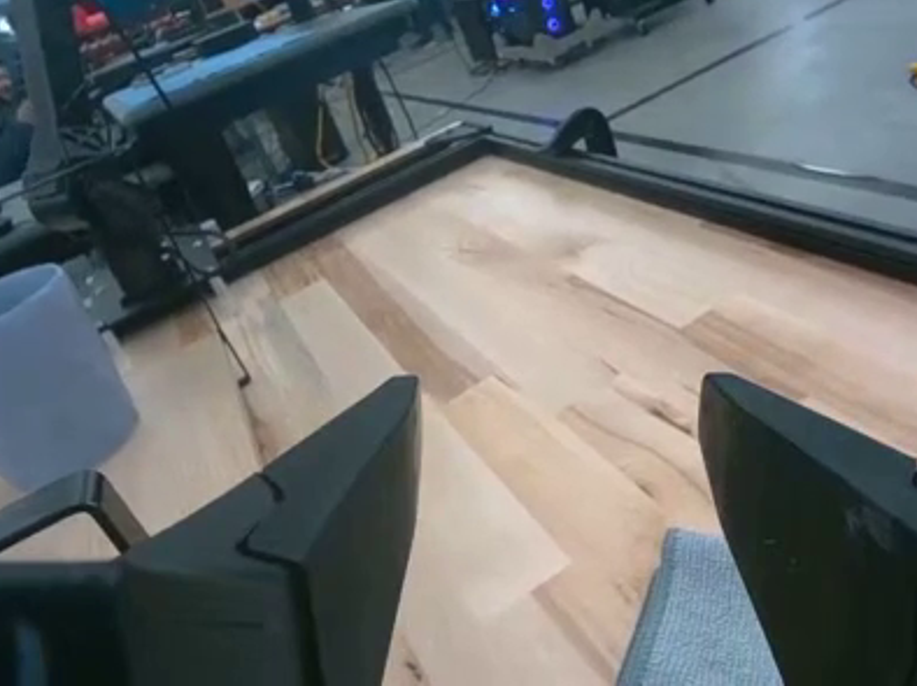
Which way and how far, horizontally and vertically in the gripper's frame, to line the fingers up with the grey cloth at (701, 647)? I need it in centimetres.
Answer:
Shift 5.7 cm right and 13.8 cm down.
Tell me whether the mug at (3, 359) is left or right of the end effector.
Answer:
Pretty sure it's left.
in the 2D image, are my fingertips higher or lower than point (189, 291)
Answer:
In the 2D image, the fingertips appear lower than point (189, 291).
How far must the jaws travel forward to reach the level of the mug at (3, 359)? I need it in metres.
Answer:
0.237 m along the approach axis.
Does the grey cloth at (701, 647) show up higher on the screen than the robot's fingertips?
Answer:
No.
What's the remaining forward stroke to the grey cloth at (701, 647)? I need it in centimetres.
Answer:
8.4 cm.
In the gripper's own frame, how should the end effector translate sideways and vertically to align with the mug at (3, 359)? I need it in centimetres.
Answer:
You'd move 25.2 cm left and 11.6 cm down.
